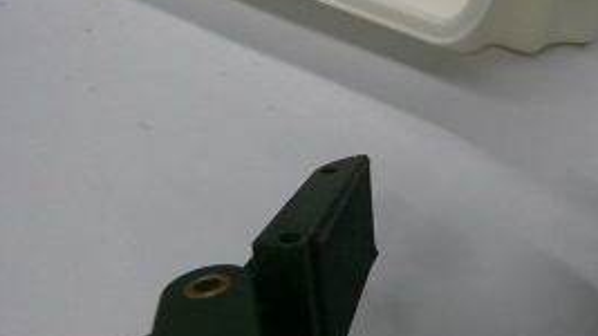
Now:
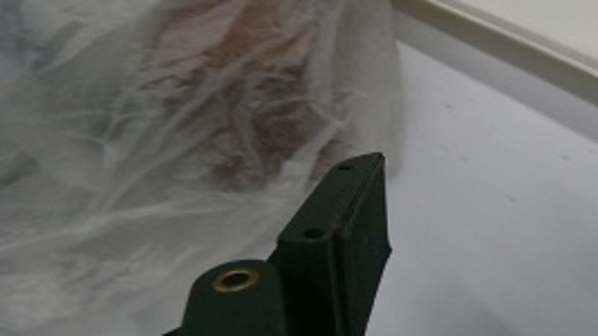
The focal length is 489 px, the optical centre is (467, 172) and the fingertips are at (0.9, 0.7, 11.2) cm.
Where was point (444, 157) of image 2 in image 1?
[68, 89]
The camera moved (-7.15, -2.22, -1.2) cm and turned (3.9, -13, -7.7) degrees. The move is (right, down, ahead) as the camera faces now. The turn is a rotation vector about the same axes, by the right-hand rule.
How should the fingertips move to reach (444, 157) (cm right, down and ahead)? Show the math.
Match in image 1: (68, 89)
Lens distortion: small
With the camera's turn undone = (68, 89) rotated by (-3.9, 13, 7.7) degrees = (239, 93)
Disparity in x = 239 - 444 = -205 px
Pixels from centre = 239 - 467 = -228 px
Depth = (focal length * move right - pixels from centre * move ahead) / disparity = (489 * (-7.15) - (-228) * (-1.2)) / (-205) = (-3496.35 - 273.6) / (-205) = -3769.95 / (-205) = 18.4 cm
Right of the camera = (x - centre x) * depth / focal length = (444 - 467) * 18.4 / 489 = -0.9 cm
Down from the camera = (y - centre y) * depth / focal length = (157 - 172) * 18.4 / 489 = -0.6 cm
Offset = (right, down, depth) - fingertips = (-0.9, -0.6, 18.4) - (0.9, 0.7, 11.2) = (-1.8, -1.3, 7.2) cm
Between the fingers? no
